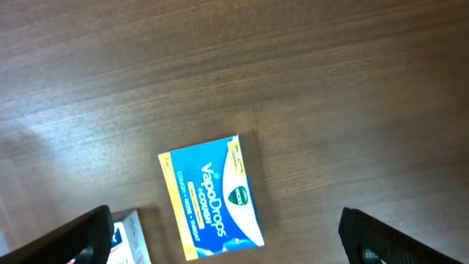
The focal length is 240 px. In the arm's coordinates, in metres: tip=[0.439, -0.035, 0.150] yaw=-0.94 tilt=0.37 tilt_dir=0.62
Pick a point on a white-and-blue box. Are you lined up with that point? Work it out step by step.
White-and-blue box: pixel (204, 171)
Where the gripper would land: (232, 160)
Offset right in the picture ≈ -0.027 m
Offset up in the picture ≈ -0.011 m
Picture right, in the arm's axes = (cos(yaw), sin(yaw)) = (cos(-0.94), sin(-0.94)) = (0.590, -0.808)
Picture up, in the arm's axes = (-sin(yaw), cos(yaw)) = (0.808, 0.590)
Move = offset right × picture right + offset up × picture up = -0.027 × (0.590, -0.808) + (-0.011) × (0.808, 0.590) = (-0.025, 0.015) m
Goal = tip + move = (0.439, -0.035) + (-0.025, 0.015) = (0.414, -0.020) m
Distance to move = √((-0.025)² + 0.015²) = 0.029 m
Lined up (within 0.02 m)? 0.029 ≥ 0.02, so no
